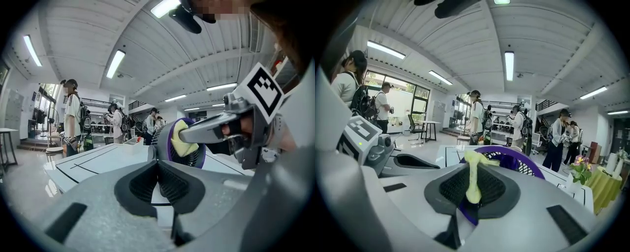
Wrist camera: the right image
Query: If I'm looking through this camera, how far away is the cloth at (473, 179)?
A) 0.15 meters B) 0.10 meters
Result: B
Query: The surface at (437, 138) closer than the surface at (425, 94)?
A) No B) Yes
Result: B
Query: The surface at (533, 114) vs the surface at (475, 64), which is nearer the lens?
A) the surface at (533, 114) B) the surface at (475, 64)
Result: B
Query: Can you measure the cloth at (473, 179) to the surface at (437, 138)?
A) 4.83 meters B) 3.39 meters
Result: B
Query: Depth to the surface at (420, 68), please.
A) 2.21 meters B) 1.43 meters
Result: A
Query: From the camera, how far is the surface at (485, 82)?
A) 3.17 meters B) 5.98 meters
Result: A
